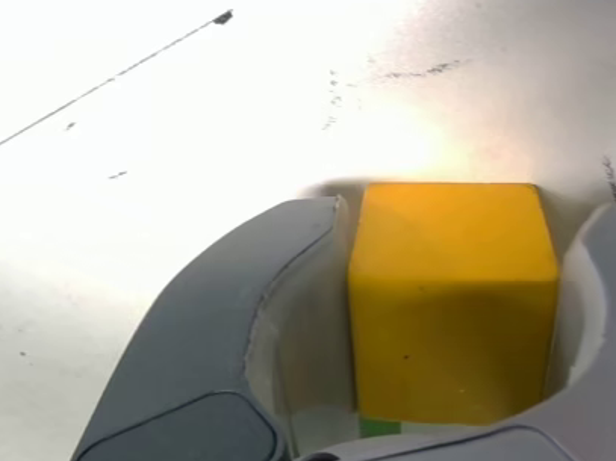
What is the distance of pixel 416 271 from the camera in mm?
110

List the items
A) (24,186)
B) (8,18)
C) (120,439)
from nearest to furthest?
(120,439), (8,18), (24,186)

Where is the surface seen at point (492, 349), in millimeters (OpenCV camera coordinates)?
(36, 23, 111)

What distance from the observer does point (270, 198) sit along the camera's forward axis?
0.503 ft

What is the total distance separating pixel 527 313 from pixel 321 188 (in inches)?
2.45

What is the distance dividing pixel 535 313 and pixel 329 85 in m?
0.067

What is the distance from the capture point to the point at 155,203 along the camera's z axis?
162 mm

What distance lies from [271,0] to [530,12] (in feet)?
0.176

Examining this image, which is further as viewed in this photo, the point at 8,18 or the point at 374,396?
the point at 8,18

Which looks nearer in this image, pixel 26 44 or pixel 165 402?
pixel 165 402

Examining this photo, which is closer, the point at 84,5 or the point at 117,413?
the point at 117,413

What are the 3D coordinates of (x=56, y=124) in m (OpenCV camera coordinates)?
(-0.064, -0.027, 0.155)

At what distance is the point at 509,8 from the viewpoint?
11.9 centimetres

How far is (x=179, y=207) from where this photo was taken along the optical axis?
16.1 centimetres

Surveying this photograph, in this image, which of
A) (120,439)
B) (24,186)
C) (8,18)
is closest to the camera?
(120,439)

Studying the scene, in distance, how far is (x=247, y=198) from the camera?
0.155m

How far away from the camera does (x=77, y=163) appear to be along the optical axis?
160 millimetres

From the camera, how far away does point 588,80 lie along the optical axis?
0.123 meters

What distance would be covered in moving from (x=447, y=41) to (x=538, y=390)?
0.074 meters

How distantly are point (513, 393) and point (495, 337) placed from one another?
1.4 cm

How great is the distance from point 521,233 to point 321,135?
52mm

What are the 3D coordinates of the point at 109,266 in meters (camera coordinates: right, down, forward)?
(-0.058, 0.011, 0.177)

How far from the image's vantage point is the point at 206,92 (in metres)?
0.142
